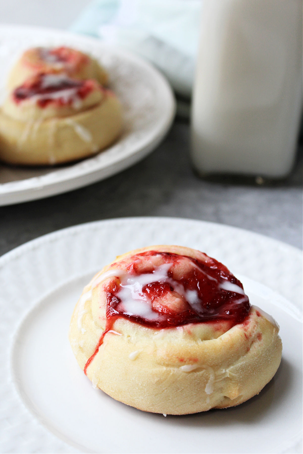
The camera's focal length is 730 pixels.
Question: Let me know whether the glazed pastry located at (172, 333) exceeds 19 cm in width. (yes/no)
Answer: No.

